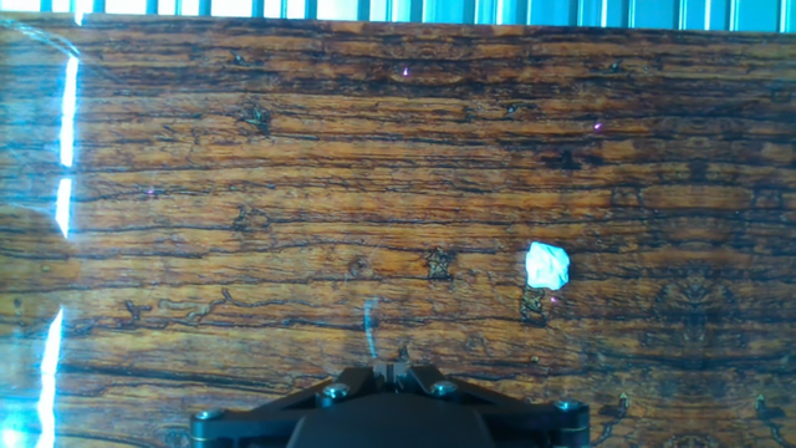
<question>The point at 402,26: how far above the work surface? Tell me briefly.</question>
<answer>The point at 402,26 is 0.0 centimeters above the work surface.</answer>
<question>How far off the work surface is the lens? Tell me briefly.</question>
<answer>The lens's height over the work surface is 42.8 centimeters.</answer>
